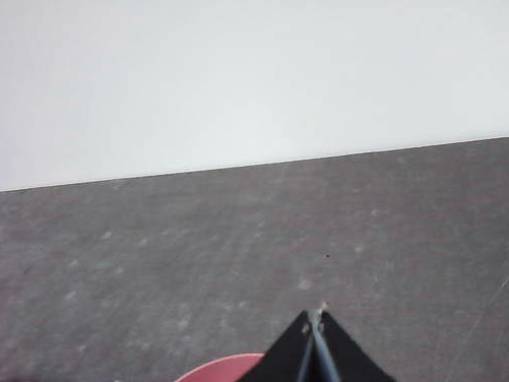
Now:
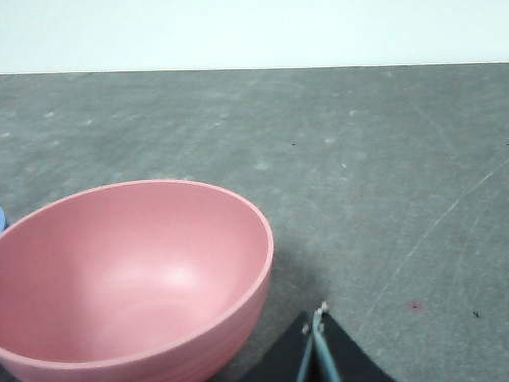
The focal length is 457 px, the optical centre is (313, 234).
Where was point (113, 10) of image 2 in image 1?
[148, 126]
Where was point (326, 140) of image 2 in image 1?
[356, 249]
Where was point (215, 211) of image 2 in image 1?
hidden
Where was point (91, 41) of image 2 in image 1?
[131, 152]
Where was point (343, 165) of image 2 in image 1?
[375, 278]
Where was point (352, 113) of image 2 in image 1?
[374, 213]
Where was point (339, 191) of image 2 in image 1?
[376, 310]
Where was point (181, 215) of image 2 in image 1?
hidden
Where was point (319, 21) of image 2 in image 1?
[333, 118]
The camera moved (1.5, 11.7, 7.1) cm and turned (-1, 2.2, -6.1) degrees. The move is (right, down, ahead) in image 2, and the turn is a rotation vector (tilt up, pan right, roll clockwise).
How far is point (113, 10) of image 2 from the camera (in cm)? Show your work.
Same point in image 1: (148, 126)
Lens distortion: small
With the camera's turn undone = (148, 126) rotated by (1, -2.2, 6.1) degrees = (140, 98)
Parallax in y = 98 - 10 = 88 px
Pixels from centre = 98 - 234 = -136 px
Depth = (focal length · move down - pixels from centre · move ahead) / parallax = (457 · 11.7 - (-136) · 7.1) / 88 = (5346.9 - (-965.6)) / 88 = 6312.5 / 88 = 71.7 cm
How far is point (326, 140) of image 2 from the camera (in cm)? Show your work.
Same point in image 1: (356, 249)
Lens distortion: small
With the camera's turn undone = (356, 249) rotated by (1, -2.2, 6.1) degrees = (337, 245)
Parallax in y = 245 - 140 = 105 px
Pixels from centre = 245 - 234 = 11 px
Depth = (focal length · move down - pixels from centre · move ahead) / parallax = (457 · 11.7 - 11 · 7.1) / 105 = (5346.9 - 78.1) / 105 = 5268.8 / 105 = 50.2 cm
